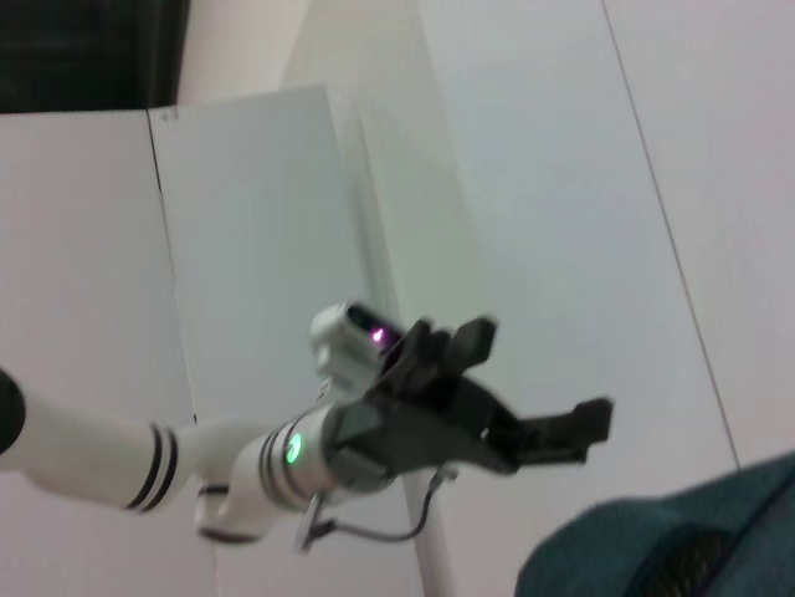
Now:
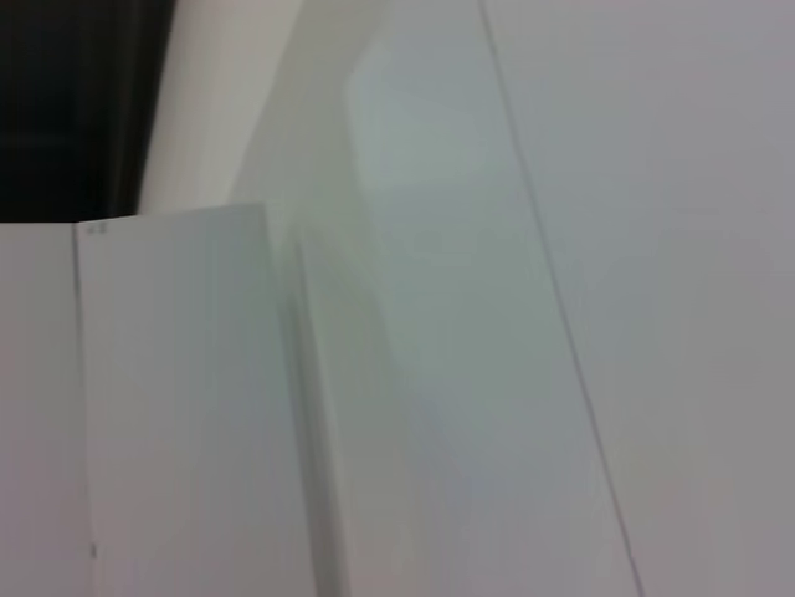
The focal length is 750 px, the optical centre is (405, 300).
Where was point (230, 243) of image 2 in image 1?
[295, 126]
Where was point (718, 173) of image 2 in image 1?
out of view
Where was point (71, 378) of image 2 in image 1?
[160, 256]
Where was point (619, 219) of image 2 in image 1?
[702, 57]
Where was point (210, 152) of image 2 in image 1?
[261, 40]
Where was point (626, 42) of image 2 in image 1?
out of view
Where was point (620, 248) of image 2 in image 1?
[703, 84]
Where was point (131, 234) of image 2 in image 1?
[201, 120]
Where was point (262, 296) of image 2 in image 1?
[329, 176]
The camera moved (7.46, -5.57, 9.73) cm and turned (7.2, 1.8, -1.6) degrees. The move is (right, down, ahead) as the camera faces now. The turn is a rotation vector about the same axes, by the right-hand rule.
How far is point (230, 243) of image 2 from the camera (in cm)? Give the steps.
Same point in image 1: (295, 126)
Lens distortion: small
Without the rotation = (295, 126) rotated by (-7.2, -1.8, 1.6) degrees = (277, 219)
Disparity in x = 277 - 230 = 47 px
Pixels from centre = 277 - 405 = -128 px
Depth = (focal length * move right - pixels from centre * move ahead) / disparity = (750 * 7.46 - (-128) * 9.73) / 47 = (5595 - (-1245.44)) / 47 = 6840.44 / 47 = 145.5 cm
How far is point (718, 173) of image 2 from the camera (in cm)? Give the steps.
Same point in image 1: out of view, so can't triangulate
Depth ~ 51.1 cm
